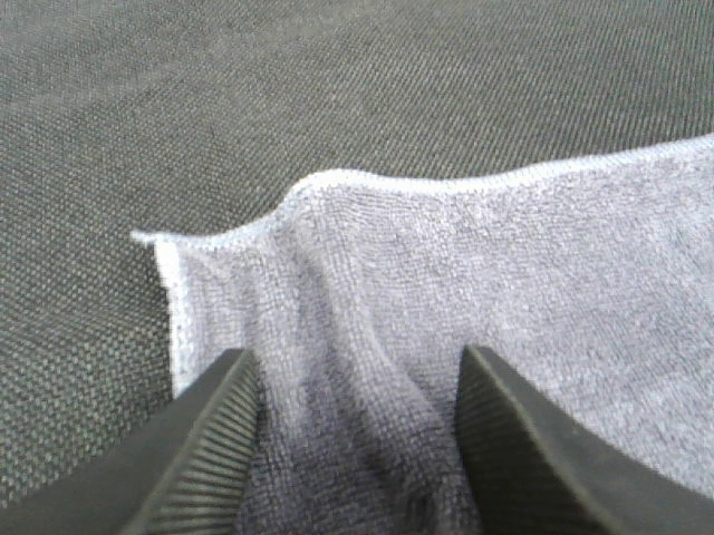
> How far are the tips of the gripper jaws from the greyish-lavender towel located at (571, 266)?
About 7.1 cm from the greyish-lavender towel located at (571, 266).
